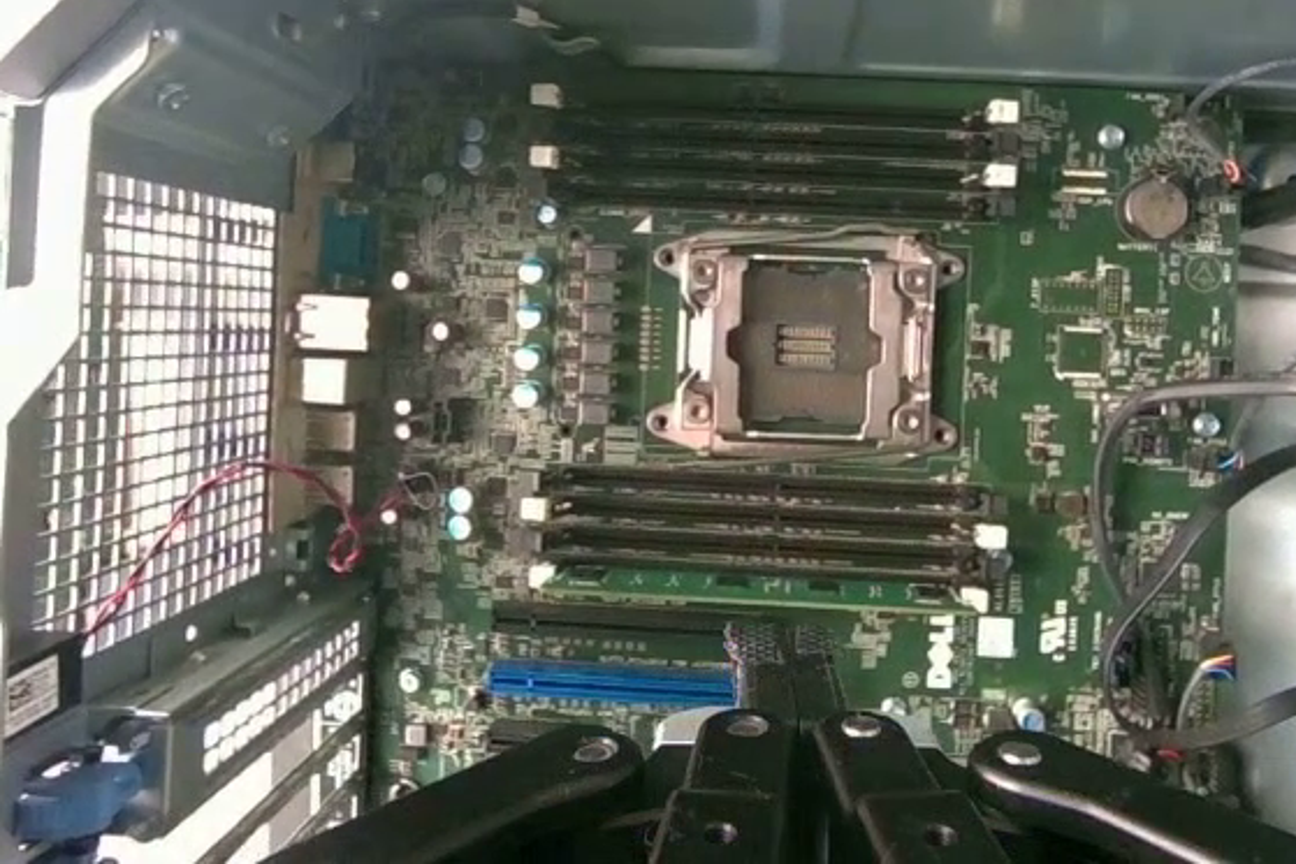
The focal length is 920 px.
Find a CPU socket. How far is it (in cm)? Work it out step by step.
Position in the image: (805, 332)
Opposite edges: (678, 345), (933, 345)
Size in the image = 933 - 678 = 255 px
True size: about 8.6 cm
Distance = focal length * true size / size in the image = 920 * 8.6 / 255 = 31.0 cm
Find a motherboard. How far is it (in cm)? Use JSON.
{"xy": [745, 348], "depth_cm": 31.1}
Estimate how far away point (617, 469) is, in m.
0.314
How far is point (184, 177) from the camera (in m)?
0.236
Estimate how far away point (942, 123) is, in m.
0.309
